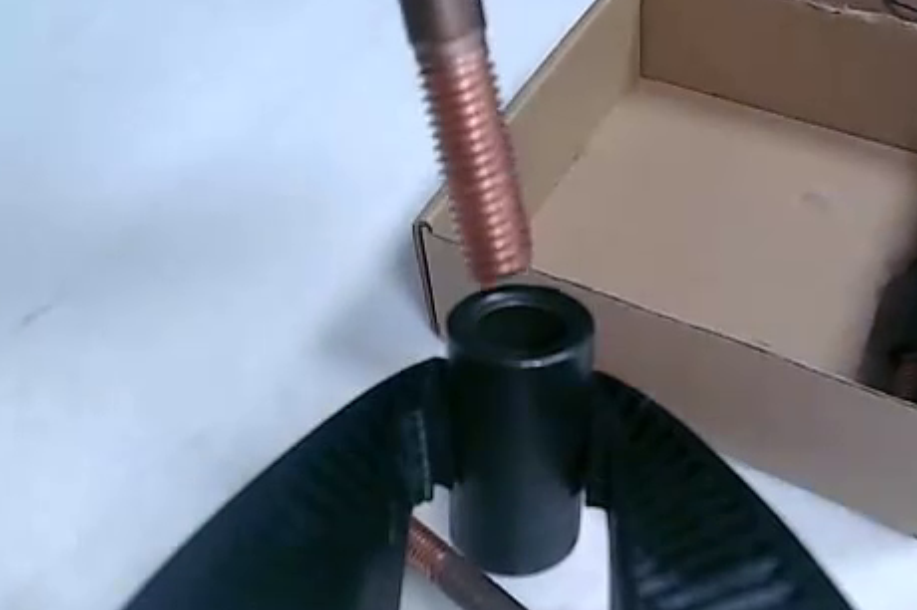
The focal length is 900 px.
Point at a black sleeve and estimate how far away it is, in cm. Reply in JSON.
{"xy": [523, 401], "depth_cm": 11.9}
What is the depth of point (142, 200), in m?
0.323
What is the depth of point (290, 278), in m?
0.297
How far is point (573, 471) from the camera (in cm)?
12.9
